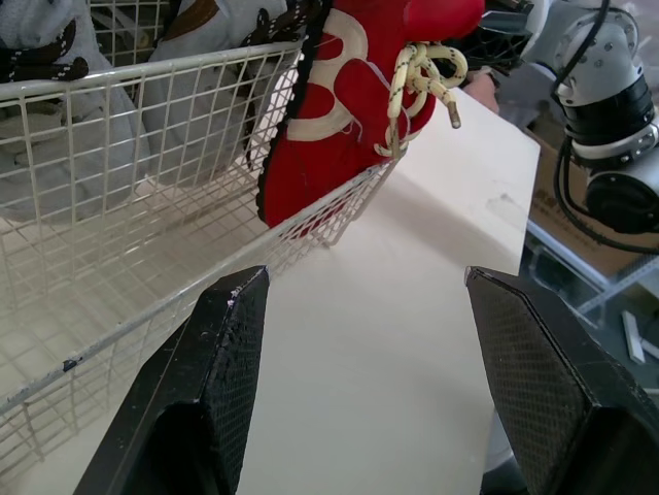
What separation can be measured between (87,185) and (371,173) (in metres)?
0.14

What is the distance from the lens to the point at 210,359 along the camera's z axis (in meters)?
0.06

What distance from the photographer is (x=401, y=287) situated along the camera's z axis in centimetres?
33.6

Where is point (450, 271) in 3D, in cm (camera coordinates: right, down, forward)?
(11.1, 2.3, 37.7)

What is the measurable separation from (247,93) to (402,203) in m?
0.24

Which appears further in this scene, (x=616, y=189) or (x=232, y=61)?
(x=616, y=189)

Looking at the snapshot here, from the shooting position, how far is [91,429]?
18.8cm

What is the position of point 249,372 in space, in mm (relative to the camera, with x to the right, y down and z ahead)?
(-16, 25, 81)

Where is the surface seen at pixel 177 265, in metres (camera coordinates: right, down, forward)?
(-0.099, 0.012, 0.262)

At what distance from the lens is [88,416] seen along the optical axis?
19.1 centimetres

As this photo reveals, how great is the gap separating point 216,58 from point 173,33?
0.03 m

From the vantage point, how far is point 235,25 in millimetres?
177

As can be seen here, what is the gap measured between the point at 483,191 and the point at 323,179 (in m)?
0.35

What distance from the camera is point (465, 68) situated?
202 mm

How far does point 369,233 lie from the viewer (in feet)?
1.19

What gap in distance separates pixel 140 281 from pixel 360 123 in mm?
160

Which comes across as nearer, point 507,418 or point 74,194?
point 507,418

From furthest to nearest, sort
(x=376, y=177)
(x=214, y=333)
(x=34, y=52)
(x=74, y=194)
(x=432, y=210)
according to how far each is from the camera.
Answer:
1. (x=432, y=210)
2. (x=376, y=177)
3. (x=74, y=194)
4. (x=34, y=52)
5. (x=214, y=333)

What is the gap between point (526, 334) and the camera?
0.07m

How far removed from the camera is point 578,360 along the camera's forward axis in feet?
0.20

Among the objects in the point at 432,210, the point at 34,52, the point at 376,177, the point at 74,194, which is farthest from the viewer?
the point at 432,210

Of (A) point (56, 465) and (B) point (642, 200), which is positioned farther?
(B) point (642, 200)

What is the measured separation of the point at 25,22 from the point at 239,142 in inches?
5.37
